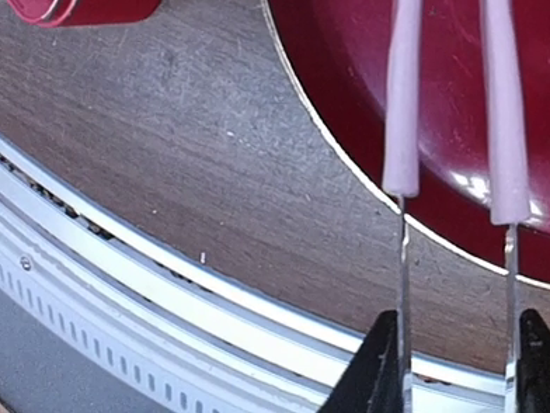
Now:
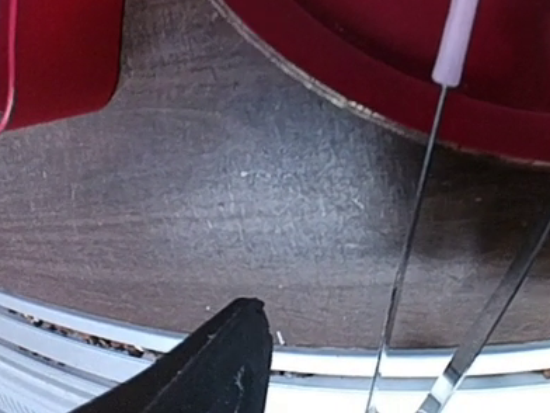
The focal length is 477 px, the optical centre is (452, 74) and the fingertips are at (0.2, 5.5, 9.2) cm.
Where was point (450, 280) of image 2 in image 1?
[348, 275]
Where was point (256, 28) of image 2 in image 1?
[282, 39]
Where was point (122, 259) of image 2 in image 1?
[98, 143]
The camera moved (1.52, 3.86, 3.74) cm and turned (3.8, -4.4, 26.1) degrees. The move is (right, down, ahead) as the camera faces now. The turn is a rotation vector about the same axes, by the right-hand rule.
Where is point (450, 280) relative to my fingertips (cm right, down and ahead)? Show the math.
Match in image 1: (348, 275)
Lens distortion: too large to triangulate
Depth by eye ≈ 15.0 cm
Right of the camera ≈ 0.0 cm
Down from the camera ≈ 6.9 cm
Offset = (right, down, depth) − fingertips = (0.0, 6.9, 15.0) − (0.2, 5.5, 9.2) = (-0.2, 1.4, 5.8) cm
If I closed now, would that point be between the fingertips? no
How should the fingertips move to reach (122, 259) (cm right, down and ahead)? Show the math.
Match in image 1: (98, 143)
Lens distortion: too large to triangulate
Depth by eye ≈ 16.3 cm
Right of the camera ≈ -14.4 cm
Down from the camera ≈ 8.0 cm
Offset = (right, down, depth) − fingertips = (-14.4, 8.0, 16.3) − (0.2, 5.5, 9.2) = (-14.6, 2.5, 7.1) cm
If I closed now, would that point be between the fingertips? no
